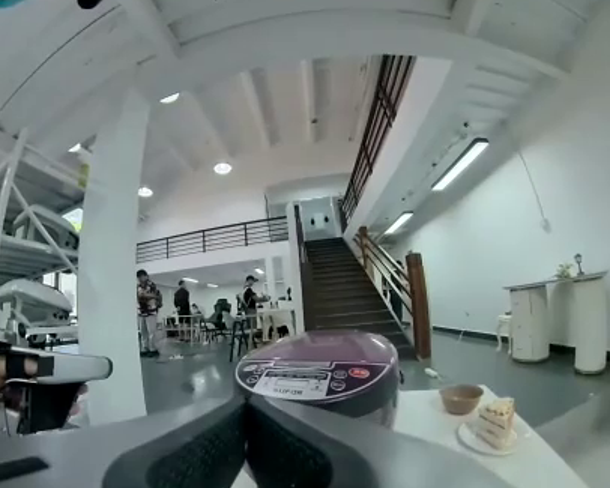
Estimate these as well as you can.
### how far away is the cooker from the camera in this shot
In feet, please.
Close to 0.9 ft.

### Where along the depth axis is the surface at (418,356), counting from the camera, in feet?
Maybe 8.2 ft.

### Between the surface at (418,361) and the surface at (338,122), which is further from where the shot was taken?
I'd go with the surface at (338,122).

